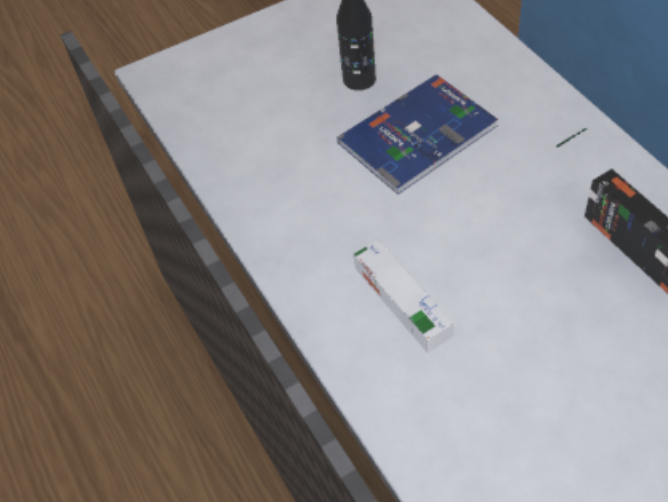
Tell me how much more distant the spot at pixel (422, 97) is than the box at pixel (643, 231). Answer: 0.3 metres
Distance of the bottle at pixel (354, 32) from the lens? Answer: 1.4 metres
What distance separates the box at pixel (643, 231) from the bottle at pixel (354, 32)? Answer: 0.6 metres
Which is the more faraway one, the spot at pixel (356, 254) or the spot at pixel (90, 148)? Answer: the spot at pixel (90, 148)
what's the real distance the book at pixel (417, 133) to the spot at pixel (356, 254) Answer: 0.3 metres
How far is the spot at pixel (490, 125) from me, looking through this camera? Answer: 1.4 metres
distance camera the book at pixel (417, 133) Answer: 1.4 metres
Find the distance between the spot at pixel (396, 252) and the spot at pixel (319, 350). Answer: 0.2 metres
